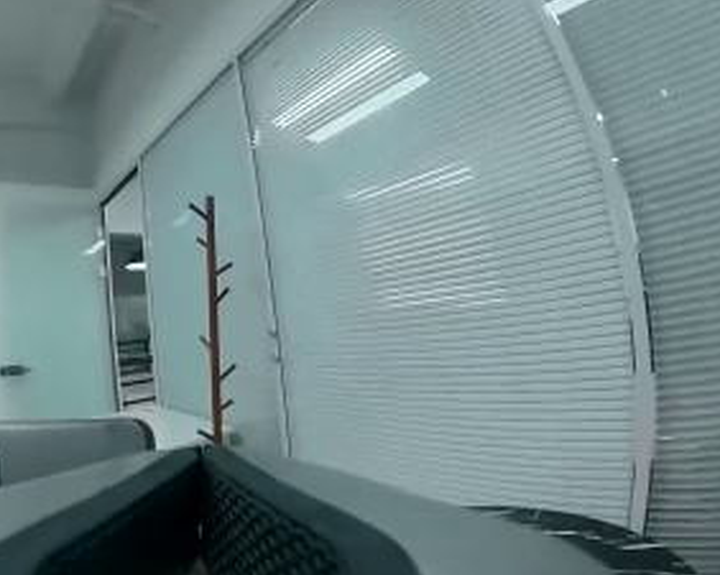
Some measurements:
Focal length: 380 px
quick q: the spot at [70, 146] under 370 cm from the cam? Yep
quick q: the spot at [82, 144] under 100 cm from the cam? Nope
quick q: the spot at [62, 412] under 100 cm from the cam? Nope
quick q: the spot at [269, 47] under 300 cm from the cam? Yep
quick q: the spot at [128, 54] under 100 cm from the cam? Nope
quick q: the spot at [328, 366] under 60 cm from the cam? Nope
